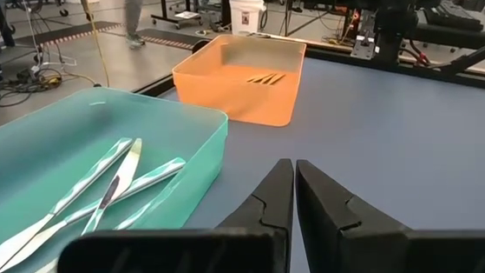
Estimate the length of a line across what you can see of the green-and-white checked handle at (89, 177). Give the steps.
Physical span ~ 11.4 cm
Opposite edges: (54, 214), (129, 138)
Apparent span = sqrt((129 - 54)**2 + (214 - 138)**2) = 107 px
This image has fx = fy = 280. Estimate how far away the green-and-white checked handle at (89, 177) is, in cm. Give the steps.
Depth = focal length * physical span / apparent span = 280 * 11.4 / 107 = 29.8 cm
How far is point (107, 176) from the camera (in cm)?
29.5
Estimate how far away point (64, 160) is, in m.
0.308
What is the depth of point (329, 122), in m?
0.436
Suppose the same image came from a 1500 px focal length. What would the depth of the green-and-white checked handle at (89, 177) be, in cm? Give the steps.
Depth = focal length * physical span / apparent span = 1500 * 11.4 / 107 = 159.8 cm
